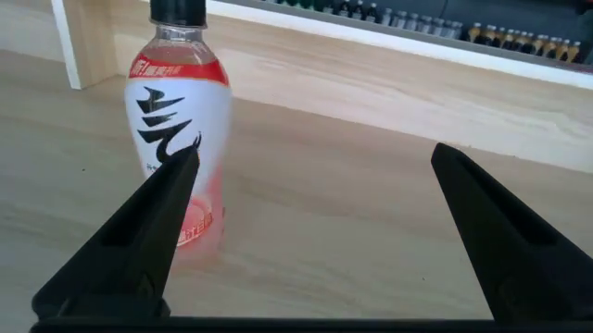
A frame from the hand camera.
**Question:** Along the camera's depth axis, how much farther is pixel (479, 134) than pixel (507, 233)? Measure in cm. No need to be exact. Number only.
**Answer:** 44

**Question:** What's the camera's distance to pixel (143, 239)? Measure in cm. No need to be exact. Number only.
**Answer:** 7

**Question:** What's the depth of pixel (544, 302) in this frame? Measure in cm. No need to be exact. Number only.
**Answer:** 7

**Question:** I'd like the distance from the camera to pixel (443, 159). Measure in cm. No need to be exact. Number only.
**Answer:** 12

